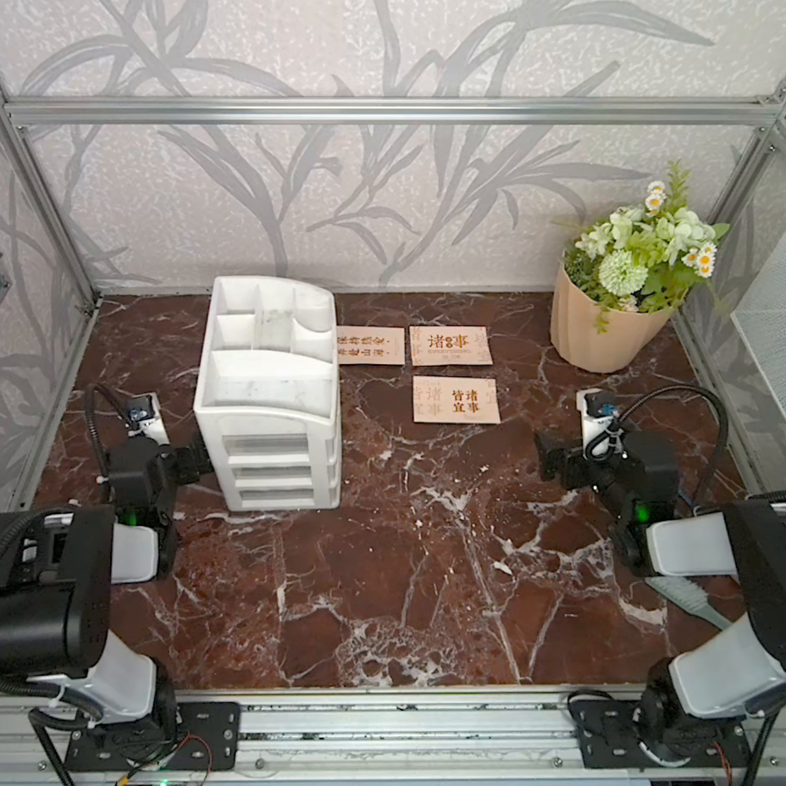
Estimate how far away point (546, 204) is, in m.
1.136
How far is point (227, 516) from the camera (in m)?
0.938
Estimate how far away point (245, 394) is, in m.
0.830
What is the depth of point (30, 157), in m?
1.012
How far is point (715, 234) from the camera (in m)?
0.907
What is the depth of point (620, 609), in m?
0.851
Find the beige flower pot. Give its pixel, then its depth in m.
(578, 340), 1.039 m
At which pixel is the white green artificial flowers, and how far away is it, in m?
(646, 257), 0.842 m
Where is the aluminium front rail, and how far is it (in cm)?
(489, 737), 76.3 cm
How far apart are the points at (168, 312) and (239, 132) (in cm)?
38.0
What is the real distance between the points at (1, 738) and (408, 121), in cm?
102.1
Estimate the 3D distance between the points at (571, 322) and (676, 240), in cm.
23.3
